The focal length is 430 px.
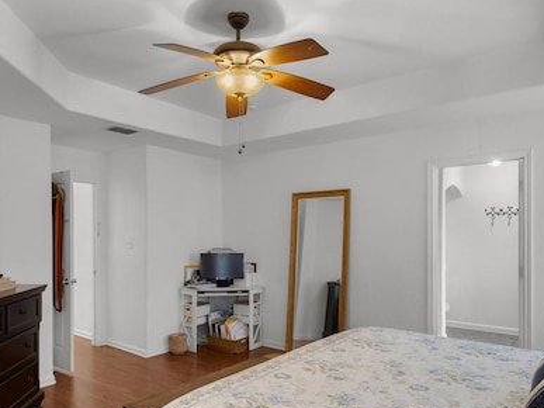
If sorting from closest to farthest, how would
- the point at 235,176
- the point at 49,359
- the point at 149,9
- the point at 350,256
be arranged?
the point at 149,9 < the point at 49,359 < the point at 350,256 < the point at 235,176

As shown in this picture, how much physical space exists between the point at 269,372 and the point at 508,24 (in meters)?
2.52

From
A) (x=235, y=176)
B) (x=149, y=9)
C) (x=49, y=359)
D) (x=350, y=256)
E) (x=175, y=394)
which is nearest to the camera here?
(x=175, y=394)

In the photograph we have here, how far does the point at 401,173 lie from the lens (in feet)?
13.8

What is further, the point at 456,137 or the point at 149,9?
the point at 456,137

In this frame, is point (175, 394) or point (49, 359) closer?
point (175, 394)

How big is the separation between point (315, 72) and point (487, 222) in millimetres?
3138

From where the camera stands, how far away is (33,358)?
3033mm

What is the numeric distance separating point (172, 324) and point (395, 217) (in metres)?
2.75

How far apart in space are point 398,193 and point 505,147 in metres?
0.97

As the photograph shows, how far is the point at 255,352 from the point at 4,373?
277 cm

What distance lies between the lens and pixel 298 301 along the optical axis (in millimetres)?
4804

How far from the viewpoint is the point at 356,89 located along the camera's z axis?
151 inches

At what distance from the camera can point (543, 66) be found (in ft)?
9.78

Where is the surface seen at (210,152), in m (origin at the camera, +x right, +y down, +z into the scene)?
(-0.74, -0.60, 5.13)

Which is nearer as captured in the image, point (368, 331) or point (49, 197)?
point (368, 331)

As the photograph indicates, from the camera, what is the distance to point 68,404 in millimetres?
3213

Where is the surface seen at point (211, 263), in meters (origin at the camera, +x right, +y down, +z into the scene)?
(-0.71, 0.71, 4.98)

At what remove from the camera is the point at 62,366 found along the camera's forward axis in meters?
4.00

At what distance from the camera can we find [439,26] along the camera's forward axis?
9.06ft

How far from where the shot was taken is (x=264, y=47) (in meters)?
2.95

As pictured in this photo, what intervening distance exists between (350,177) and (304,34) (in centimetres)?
197

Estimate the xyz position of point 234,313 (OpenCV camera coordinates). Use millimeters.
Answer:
(-456, 1308, 5022)
